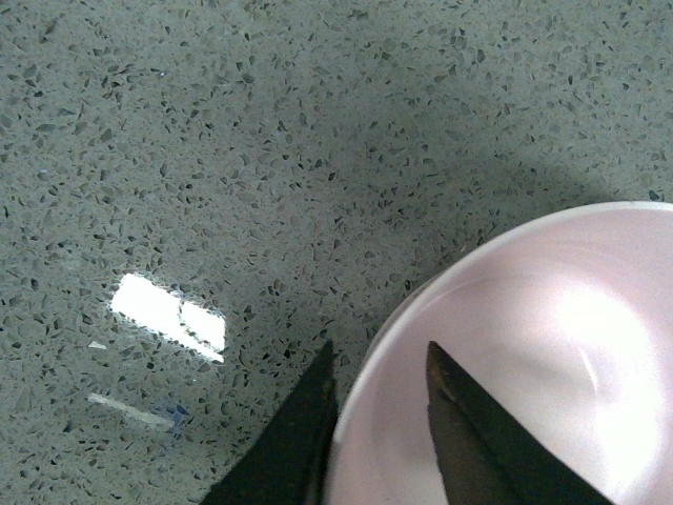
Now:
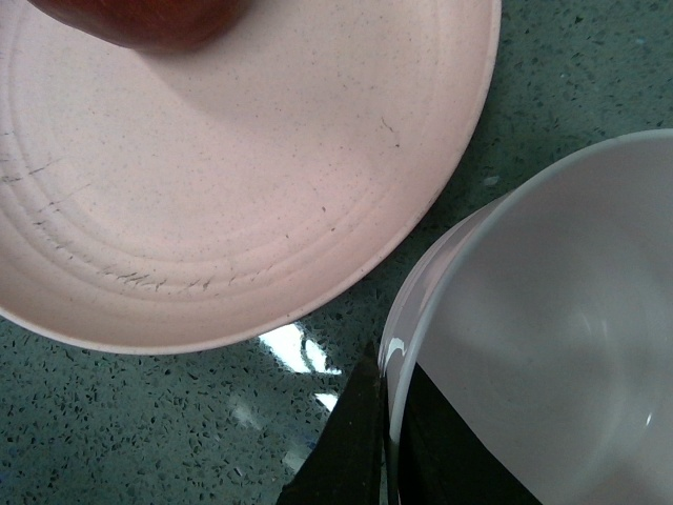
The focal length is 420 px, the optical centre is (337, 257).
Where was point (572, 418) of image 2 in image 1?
[85, 270]
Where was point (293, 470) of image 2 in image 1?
on the gripper
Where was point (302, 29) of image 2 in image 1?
out of view
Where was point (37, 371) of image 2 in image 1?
out of view
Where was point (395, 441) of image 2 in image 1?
on the gripper
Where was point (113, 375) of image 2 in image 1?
out of view
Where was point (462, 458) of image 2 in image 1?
on the gripper
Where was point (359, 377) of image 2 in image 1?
on the gripper
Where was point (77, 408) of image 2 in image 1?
out of view
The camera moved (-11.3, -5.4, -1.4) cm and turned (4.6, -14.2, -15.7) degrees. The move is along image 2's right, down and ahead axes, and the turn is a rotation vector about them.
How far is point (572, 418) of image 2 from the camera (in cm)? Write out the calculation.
Match in image 1: (85, 270)
Lens distortion: small
With the camera's turn undone = (85, 270) rotated by (-4.6, 14.2, 15.7) degrees = (210, 252)
Parallax in x = 210 - 572 = -362 px
Pixels from centre = 210 - 337 = -127 px
Depth = (focal length * move right - pixels from centre * move ahead) / parallax = (420 * (-11.3) - (-127) * (-1.4)) / (-362) = (-4746 - 177.8) / (-362) = -4923.8 / (-362) = 13.6 cm
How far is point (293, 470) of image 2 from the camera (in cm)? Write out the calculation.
Match in image 1: it moves with the camera, so can't triangulate
Depth by eye: about 15.6 cm
